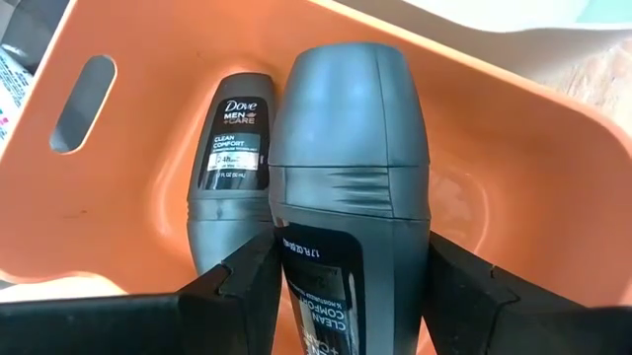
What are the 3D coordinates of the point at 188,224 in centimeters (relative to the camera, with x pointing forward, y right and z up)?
(15.2, -6.2, -2.1)

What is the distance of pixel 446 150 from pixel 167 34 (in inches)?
5.53

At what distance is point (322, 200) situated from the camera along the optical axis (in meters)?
0.078

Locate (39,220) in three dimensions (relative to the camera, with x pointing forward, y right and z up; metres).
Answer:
(0.134, -0.118, -0.017)

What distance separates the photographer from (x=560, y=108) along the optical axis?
0.087 m

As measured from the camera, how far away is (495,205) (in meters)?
0.158

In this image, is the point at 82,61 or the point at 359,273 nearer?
the point at 359,273

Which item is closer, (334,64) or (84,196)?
(334,64)

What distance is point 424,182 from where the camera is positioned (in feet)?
0.265

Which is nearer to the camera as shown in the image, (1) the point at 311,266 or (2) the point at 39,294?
(1) the point at 311,266

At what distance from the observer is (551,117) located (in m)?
0.092

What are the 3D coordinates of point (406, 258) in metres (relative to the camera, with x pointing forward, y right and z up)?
(0.078, 0.021, -0.019)

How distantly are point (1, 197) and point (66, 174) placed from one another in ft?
0.074

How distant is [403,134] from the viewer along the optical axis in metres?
0.078

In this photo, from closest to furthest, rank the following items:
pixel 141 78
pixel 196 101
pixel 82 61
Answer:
pixel 82 61
pixel 141 78
pixel 196 101

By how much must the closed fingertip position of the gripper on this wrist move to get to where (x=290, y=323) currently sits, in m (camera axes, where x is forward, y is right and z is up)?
(0.064, -0.025, -0.059)

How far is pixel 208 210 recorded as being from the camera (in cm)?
14.6

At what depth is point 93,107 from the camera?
7.78 inches

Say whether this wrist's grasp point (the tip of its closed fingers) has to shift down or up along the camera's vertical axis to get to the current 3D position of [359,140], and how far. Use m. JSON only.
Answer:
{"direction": "up", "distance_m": 0.029}

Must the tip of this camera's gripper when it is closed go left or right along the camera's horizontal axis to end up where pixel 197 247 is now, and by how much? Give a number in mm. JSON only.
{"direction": "left", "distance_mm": 66}

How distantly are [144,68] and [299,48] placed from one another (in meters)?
0.071

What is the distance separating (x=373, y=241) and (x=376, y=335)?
26mm

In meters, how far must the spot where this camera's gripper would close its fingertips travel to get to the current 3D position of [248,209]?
0.055

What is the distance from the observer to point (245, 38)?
0.482 ft

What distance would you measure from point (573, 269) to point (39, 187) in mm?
205

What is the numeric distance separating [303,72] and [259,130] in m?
0.074

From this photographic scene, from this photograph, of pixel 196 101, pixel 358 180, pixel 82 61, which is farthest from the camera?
pixel 196 101
